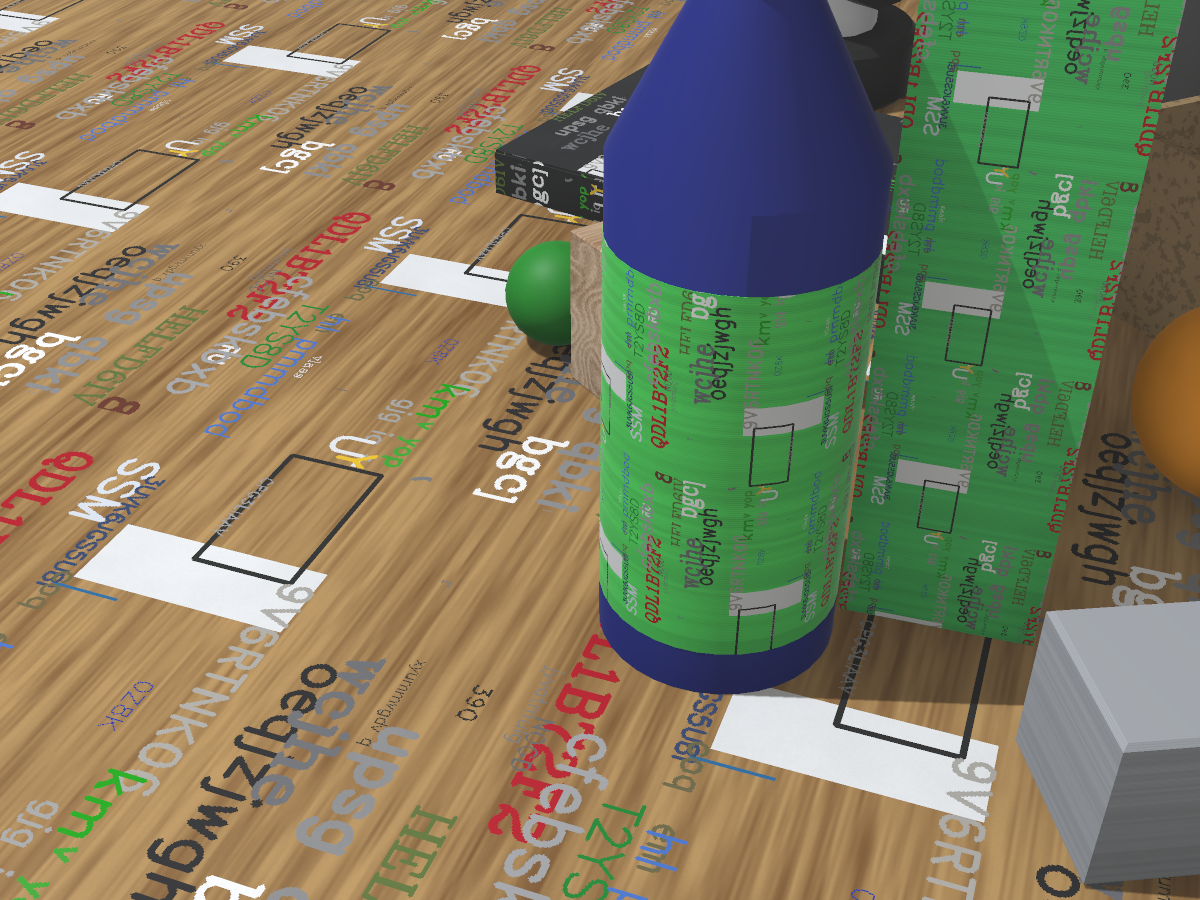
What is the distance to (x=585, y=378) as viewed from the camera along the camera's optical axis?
0.534 m

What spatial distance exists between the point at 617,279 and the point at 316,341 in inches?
9.42

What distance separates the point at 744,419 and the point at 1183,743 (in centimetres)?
12.4

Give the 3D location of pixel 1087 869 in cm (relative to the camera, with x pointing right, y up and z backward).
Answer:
(11.7, -10.1, -34.8)

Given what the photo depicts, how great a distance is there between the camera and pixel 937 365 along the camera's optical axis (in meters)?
0.381

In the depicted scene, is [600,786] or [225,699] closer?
[600,786]

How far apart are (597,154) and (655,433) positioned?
32.5cm

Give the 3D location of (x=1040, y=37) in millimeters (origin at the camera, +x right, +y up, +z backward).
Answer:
(99, 93, -328)

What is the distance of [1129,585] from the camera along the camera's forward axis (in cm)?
44.6

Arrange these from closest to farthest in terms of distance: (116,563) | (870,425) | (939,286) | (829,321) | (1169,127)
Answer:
(829,321) → (939,286) → (870,425) → (116,563) → (1169,127)

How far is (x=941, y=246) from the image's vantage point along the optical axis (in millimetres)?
363

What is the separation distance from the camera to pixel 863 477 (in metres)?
0.407

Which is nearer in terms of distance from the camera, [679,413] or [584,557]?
[679,413]

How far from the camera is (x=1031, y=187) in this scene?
348 millimetres

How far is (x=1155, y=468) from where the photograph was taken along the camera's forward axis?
49.7cm

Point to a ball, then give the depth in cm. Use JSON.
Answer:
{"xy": [542, 293], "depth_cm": 53.6}

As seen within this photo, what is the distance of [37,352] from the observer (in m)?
0.555

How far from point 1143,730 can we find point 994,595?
3.55 inches
